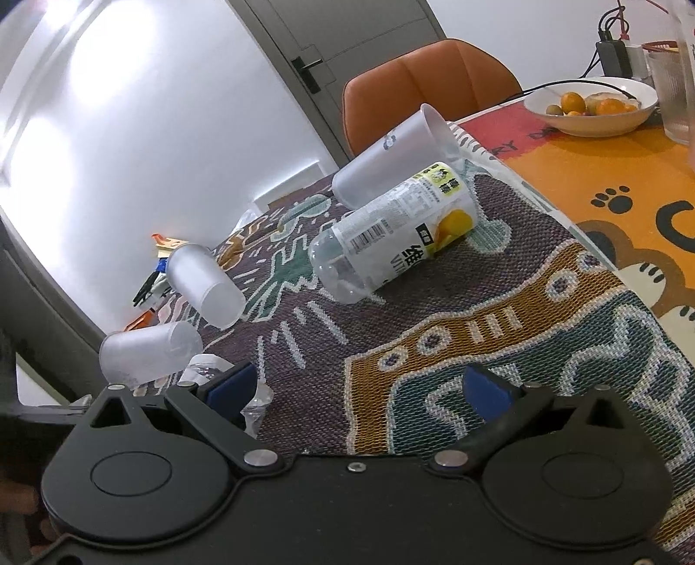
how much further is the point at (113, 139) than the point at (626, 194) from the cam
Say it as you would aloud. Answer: one hundred twenty-three centimetres
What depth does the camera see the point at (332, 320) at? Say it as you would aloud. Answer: twenty-six centimetres
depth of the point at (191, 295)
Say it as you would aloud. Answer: thirty-six centimetres
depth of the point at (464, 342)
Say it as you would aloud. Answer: eighteen centimetres
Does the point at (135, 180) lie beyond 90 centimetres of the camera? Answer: yep
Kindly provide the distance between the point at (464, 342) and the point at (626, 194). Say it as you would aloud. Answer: twenty centimetres
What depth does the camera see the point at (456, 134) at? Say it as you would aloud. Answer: forty-two centimetres
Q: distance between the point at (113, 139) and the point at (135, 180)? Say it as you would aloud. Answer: thirty-three centimetres
